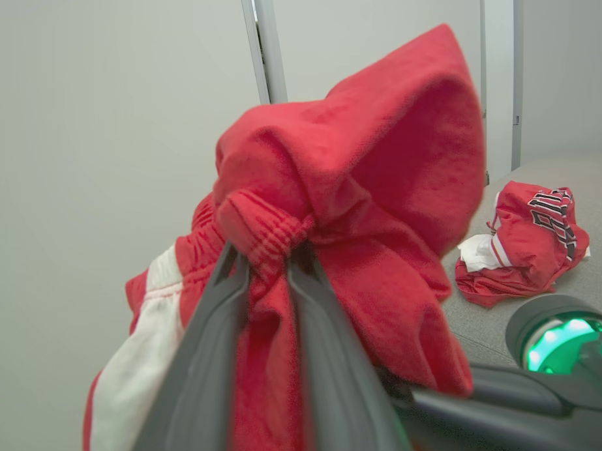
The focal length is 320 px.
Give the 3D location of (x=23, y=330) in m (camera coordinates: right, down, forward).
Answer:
(-0.450, 0.173, 0.478)

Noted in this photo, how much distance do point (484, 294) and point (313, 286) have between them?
1.525 ft

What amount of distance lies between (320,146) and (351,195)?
0.055ft

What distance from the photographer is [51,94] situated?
448mm

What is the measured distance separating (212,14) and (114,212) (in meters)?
0.424

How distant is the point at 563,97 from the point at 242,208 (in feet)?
4.774

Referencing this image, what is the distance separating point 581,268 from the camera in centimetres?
47.7

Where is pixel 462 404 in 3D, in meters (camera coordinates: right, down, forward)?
(0.042, 0.047, 0.087)

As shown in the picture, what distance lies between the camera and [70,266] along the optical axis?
50.9cm

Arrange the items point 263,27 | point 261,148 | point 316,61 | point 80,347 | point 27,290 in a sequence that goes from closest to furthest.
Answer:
1. point 261,148
2. point 27,290
3. point 80,347
4. point 263,27
5. point 316,61

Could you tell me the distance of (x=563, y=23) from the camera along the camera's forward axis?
1032 millimetres

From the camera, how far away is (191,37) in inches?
22.47

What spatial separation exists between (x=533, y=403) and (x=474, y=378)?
0.014 meters

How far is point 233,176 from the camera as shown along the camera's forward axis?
3.52 inches

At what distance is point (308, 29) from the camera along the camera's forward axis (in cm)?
73.4

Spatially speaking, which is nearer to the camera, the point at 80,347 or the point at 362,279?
the point at 362,279

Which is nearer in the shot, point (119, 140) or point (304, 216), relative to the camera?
point (304, 216)

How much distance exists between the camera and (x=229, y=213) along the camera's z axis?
0.282 ft

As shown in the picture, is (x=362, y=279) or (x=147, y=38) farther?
(x=147, y=38)

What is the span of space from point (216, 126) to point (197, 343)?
63.8 centimetres

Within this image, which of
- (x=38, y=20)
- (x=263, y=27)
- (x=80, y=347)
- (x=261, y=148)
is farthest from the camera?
(x=263, y=27)

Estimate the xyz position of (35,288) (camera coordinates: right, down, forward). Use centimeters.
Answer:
(-42.9, 10.3, 48.1)

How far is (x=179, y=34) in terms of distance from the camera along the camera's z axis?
1.817 ft
